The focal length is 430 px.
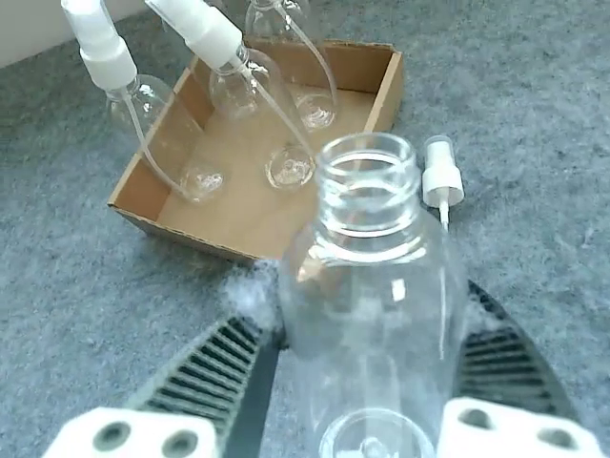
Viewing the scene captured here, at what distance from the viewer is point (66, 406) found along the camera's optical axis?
10.64 inches

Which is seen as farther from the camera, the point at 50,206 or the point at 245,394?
the point at 50,206

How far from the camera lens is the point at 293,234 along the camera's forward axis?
27.8cm

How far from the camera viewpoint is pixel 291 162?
0.991 feet

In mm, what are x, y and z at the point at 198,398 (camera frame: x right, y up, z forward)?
(-21, -34, 88)

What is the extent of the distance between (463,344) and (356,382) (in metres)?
0.029

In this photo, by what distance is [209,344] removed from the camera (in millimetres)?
100

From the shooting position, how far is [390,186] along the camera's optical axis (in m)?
0.096

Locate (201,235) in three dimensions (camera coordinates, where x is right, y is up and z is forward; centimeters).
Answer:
(-7.1, -0.5, 29.6)

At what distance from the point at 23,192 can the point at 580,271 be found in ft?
1.355

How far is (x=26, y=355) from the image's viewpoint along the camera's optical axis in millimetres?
295

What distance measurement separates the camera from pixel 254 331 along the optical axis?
0.356 ft

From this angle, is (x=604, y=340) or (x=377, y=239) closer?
(x=377, y=239)

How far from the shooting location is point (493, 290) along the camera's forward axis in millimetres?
232

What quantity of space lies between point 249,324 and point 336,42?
23.2 centimetres

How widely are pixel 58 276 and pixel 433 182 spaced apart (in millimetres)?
271

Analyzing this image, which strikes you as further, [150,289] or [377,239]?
[150,289]

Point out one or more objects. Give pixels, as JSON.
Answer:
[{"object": "clear bottle", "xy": [371, 287]}, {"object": "cardboard box", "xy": [381, 85]}]
